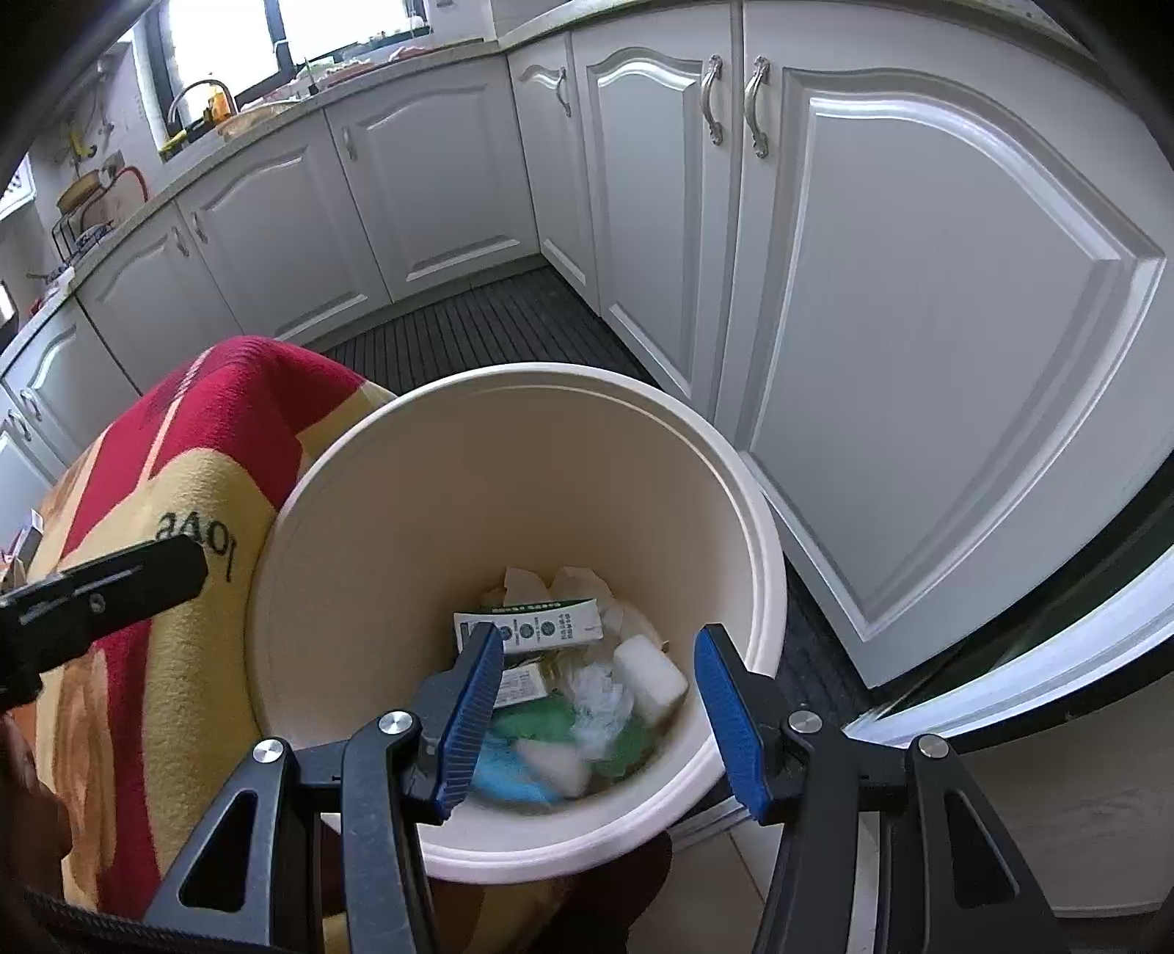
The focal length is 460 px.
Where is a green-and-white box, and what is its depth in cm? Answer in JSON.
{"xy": [529, 624], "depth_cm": 35.2}
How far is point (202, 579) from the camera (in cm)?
13.8
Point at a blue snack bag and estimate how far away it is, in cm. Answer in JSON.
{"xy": [507, 771], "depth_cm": 25.0}
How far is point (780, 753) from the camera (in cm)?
7.0
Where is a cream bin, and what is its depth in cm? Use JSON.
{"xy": [767, 558], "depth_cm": 17.7}
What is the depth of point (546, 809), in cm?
23.8
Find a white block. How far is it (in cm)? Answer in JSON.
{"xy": [650, 679], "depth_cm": 31.4}
